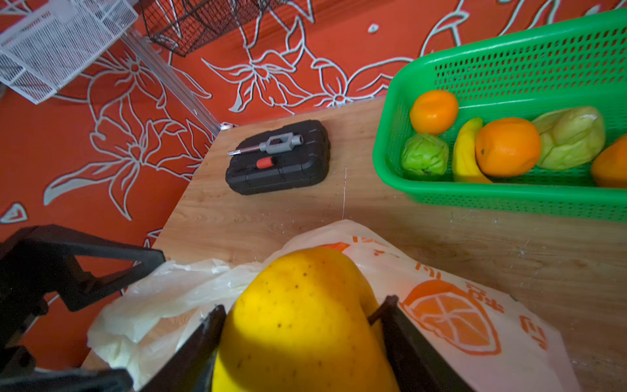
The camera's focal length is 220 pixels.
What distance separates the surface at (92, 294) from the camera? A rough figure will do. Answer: ~17 centimetres
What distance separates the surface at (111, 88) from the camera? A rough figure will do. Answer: ~59 centimetres
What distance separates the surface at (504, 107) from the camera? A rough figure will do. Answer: ~37 centimetres
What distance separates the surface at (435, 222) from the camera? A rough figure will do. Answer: ~33 centimetres
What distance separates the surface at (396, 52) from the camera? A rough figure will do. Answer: ~48 centimetres
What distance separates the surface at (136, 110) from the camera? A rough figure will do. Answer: ~64 centimetres
